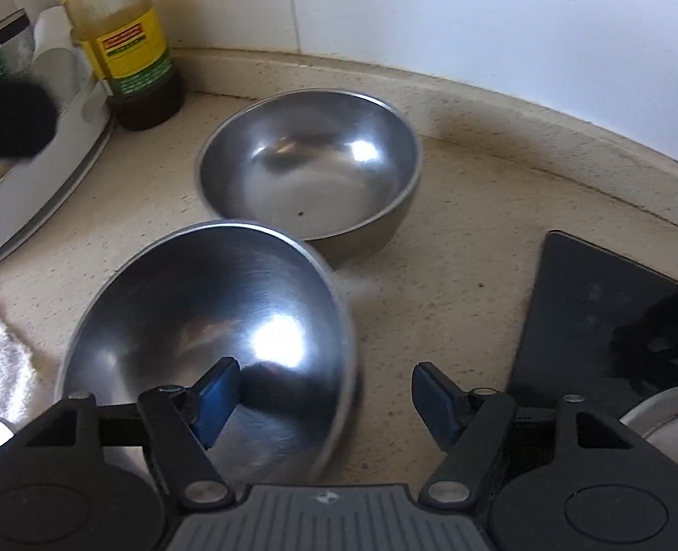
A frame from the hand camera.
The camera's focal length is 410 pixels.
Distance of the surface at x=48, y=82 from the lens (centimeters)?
27.2 centimeters.
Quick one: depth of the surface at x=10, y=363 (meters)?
0.197 meters.
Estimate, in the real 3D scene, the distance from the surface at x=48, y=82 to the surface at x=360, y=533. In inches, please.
15.9 inches.
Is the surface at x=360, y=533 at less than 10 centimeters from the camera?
Yes.
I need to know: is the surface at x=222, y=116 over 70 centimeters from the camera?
No.
